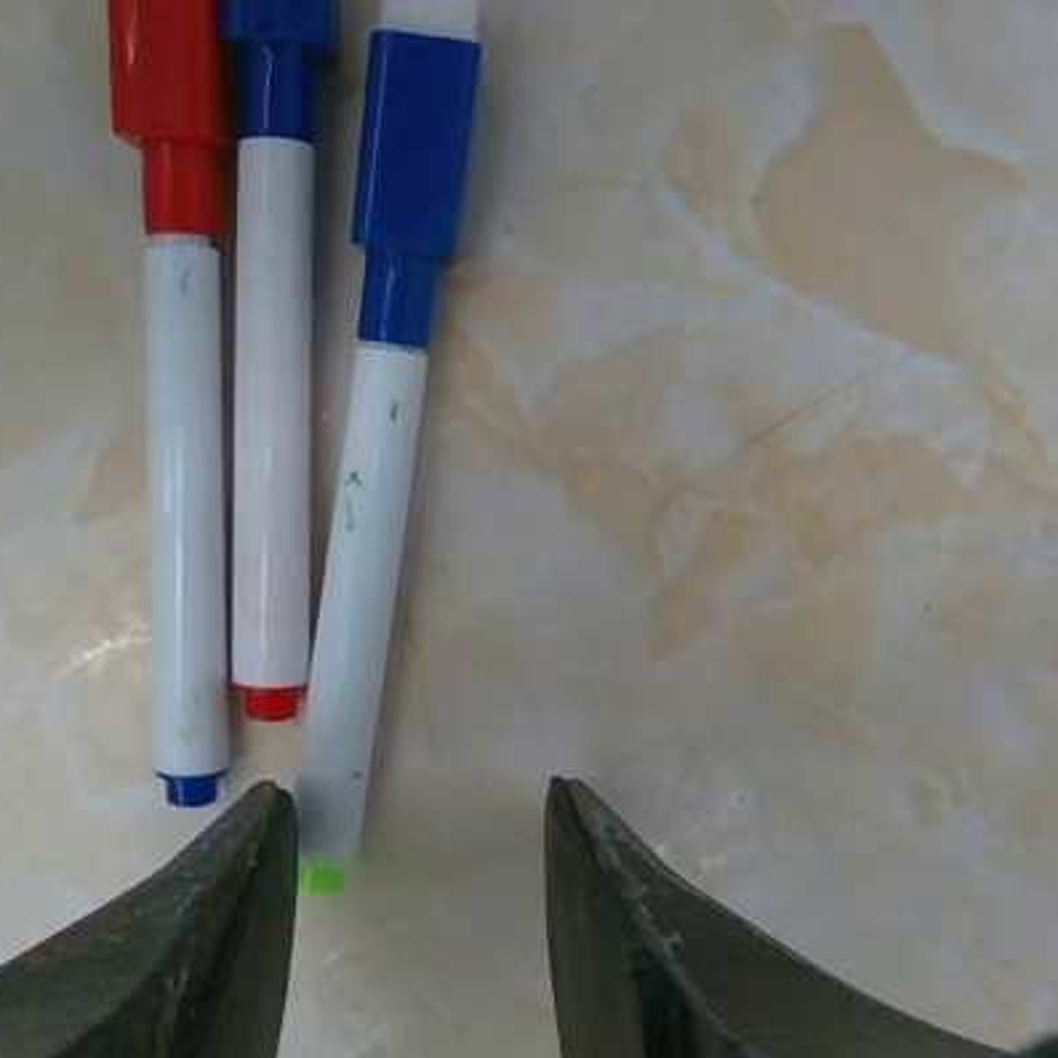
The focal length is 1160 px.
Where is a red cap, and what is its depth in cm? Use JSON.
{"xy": [273, 704], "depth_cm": 15.2}
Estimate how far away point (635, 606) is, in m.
0.154
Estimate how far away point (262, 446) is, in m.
0.145
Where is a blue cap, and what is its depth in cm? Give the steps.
Pixel: (422, 78)
Edges: (357, 183), (463, 196)
Size in the image = sqrt((463 - 357)^2 + (196 - 183)^2) = 107 px
Real size: about 1.3 cm
Distance from the camera = focal length * real size / size in the image = 1160 * 1.3 / 107 = 14.1 cm
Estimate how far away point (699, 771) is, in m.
0.159
